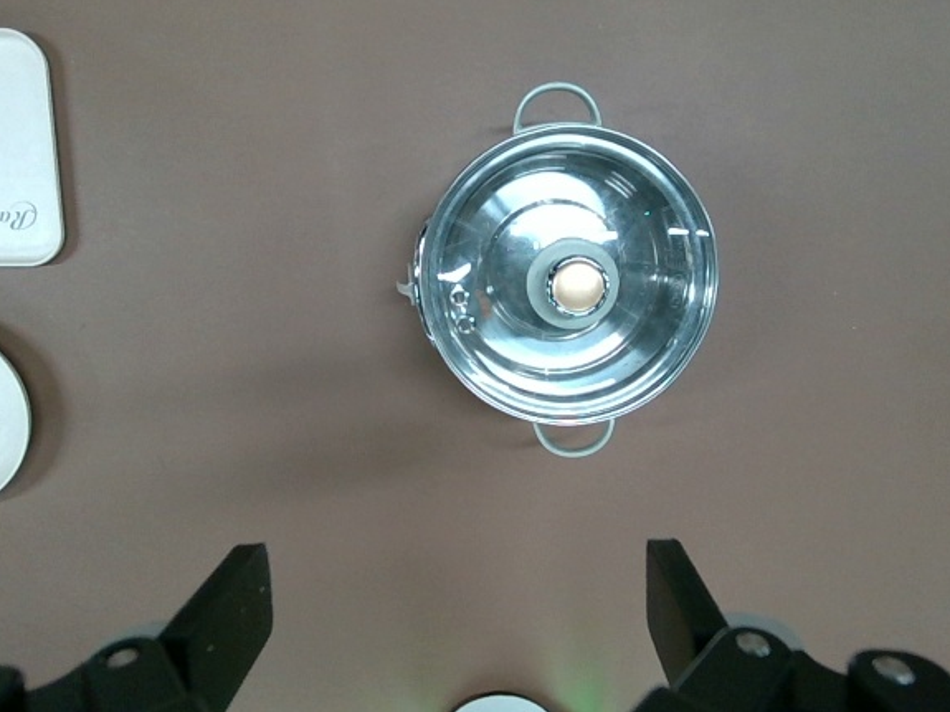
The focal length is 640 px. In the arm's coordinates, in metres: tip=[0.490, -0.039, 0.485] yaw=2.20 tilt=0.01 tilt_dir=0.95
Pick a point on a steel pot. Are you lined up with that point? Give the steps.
Steel pot: pixel (565, 289)
Going straight down, the gripper lands at: (482, 332)
Offset right in the picture: about 0.062 m
Offset up in the picture: about 0.041 m
Picture right, in the arm's axes = (cos(yaw), sin(yaw)) = (cos(2.20), sin(2.20)) = (-0.589, 0.808)
Picture up, in the arm's axes = (-sin(yaw), cos(yaw)) = (-0.808, -0.589)
Move = offset right * picture right + offset up * picture up = 0.062 * (-0.589, 0.808) + 0.041 * (-0.808, -0.589) = (-0.070, 0.026) m
Goal = tip + move = (0.490, -0.039) + (-0.070, 0.026) = (0.420, -0.013) m
Length of the move = sqrt((-0.070)^2 + 0.026^2) = 0.075 m
Lined up (within 0.02 m)? 0.075 >= 0.02, so no
